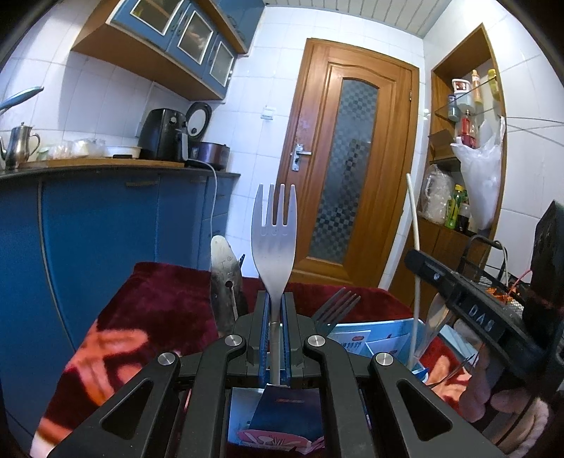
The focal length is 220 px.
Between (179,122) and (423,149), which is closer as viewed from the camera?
(179,122)

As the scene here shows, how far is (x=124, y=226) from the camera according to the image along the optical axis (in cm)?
56.1

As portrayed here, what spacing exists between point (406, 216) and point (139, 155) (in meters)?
1.63

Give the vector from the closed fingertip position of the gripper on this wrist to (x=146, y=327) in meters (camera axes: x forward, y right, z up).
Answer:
(0.103, -0.173, -0.079)

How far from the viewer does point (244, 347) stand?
7.7 cm

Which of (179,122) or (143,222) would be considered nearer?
(143,222)

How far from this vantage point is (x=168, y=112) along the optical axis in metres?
0.82

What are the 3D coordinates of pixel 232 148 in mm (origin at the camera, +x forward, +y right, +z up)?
(1379, -309, 640)

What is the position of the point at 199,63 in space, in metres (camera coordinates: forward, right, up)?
(0.843, -0.429, 0.983)

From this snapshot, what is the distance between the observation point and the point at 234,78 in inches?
48.64

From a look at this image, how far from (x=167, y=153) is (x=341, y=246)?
46.82 inches

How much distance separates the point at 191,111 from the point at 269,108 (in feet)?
1.70

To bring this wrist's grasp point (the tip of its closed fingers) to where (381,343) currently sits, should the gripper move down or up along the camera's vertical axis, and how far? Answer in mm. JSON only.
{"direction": "down", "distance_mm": 66}

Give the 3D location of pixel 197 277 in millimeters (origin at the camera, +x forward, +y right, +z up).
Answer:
(397, -153, -69)

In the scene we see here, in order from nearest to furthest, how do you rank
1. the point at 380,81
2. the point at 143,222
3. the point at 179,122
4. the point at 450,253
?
the point at 143,222, the point at 450,253, the point at 179,122, the point at 380,81

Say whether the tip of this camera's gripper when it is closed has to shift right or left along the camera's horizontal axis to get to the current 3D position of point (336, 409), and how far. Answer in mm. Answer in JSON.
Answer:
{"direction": "right", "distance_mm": 17}

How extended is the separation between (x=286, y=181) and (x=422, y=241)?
0.91 m

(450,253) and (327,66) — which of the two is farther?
(327,66)

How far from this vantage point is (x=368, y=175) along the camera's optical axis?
50.11 inches

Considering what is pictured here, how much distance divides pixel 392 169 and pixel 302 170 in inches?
23.85

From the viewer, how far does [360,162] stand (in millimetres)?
1265

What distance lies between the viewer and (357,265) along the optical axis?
142.7 centimetres

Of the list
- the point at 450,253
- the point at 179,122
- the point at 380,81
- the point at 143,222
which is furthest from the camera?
the point at 380,81

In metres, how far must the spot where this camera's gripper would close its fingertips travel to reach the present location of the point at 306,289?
0.33

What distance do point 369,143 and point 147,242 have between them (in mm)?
1353

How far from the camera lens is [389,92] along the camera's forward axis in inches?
42.84

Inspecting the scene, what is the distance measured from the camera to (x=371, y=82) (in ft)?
3.58
